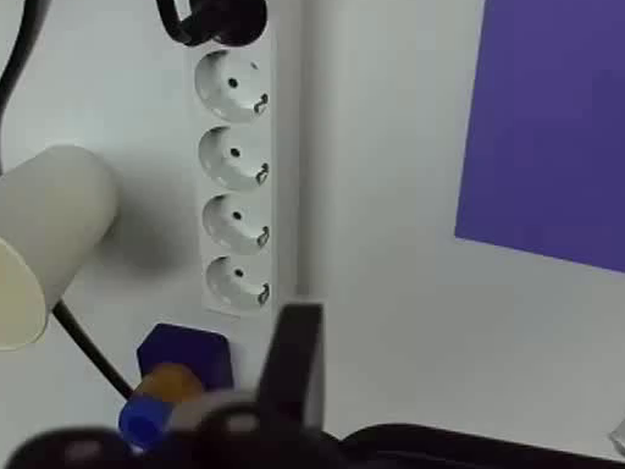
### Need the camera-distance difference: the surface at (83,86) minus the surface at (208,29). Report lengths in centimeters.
Around 11.1 cm.

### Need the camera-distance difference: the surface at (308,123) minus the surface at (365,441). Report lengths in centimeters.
Around -12.0 cm.

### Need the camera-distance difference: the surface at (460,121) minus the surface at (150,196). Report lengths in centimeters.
Around -10.0 cm.

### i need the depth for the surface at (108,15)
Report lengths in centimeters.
Around 50.4 cm.

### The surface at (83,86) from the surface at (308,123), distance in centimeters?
Around 13.7 cm.

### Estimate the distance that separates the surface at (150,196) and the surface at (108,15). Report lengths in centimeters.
Around 11.6 cm.

